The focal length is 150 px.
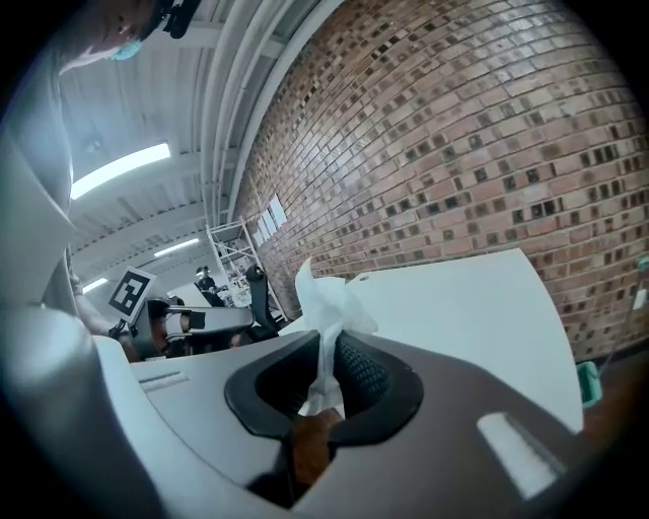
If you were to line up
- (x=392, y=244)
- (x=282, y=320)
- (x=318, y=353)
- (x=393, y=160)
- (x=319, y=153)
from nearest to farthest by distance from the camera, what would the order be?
(x=318, y=353) → (x=393, y=160) → (x=392, y=244) → (x=319, y=153) → (x=282, y=320)

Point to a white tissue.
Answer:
(330,300)

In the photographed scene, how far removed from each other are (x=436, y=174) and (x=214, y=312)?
2.488 ft

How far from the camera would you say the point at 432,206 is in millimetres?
543

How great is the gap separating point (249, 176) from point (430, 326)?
7.283 ft

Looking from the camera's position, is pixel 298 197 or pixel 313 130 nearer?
pixel 313 130

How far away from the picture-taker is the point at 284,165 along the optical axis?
1.138 meters

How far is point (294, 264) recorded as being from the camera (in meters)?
1.590

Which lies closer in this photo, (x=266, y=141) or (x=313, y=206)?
(x=313, y=206)

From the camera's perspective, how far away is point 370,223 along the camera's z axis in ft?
2.597

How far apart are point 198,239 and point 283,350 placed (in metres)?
4.562

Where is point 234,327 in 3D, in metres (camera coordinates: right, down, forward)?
(-0.105, 0.084, 0.148)

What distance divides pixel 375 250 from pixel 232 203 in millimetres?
3104

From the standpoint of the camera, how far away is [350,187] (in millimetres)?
797

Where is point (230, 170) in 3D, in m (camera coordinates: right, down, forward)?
(-1.703, -1.478, 2.217)

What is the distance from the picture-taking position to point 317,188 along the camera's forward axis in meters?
0.972

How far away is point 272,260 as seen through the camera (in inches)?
80.99

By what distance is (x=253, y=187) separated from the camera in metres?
1.746
